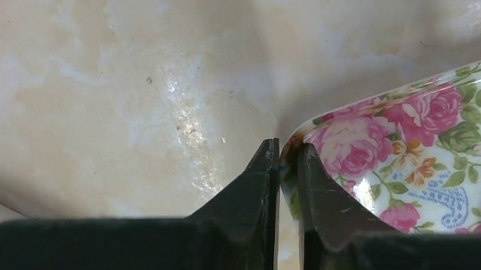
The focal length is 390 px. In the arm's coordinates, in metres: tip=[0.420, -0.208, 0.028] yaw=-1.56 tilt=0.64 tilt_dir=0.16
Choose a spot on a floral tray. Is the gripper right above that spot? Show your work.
Floral tray: pixel (437, 150)
Going straight down, the gripper lands at: (288, 149)
Offset right in the picture ~ 0.057 m
Offset up in the picture ~ 0.001 m
Picture right, in the arm's axes = (cos(yaw), sin(yaw)) = (cos(-1.56), sin(-1.56)) = (0.011, -1.000)
Picture up, in the arm's axes = (-sin(yaw), cos(yaw)) = (1.000, 0.011)
Move = offset right * picture right + offset up * picture up = 0.057 * (0.011, -1.000) + 0.001 * (1.000, 0.011) = (0.002, -0.057) m
New position = tip + move = (0.420, -0.208) + (0.002, -0.057) = (0.422, -0.265) m
Length of the move = sqrt(0.002**2 + (-0.057)**2) = 0.057 m
Lined up (within 0.02 m)? 0.057 >= 0.02, so no
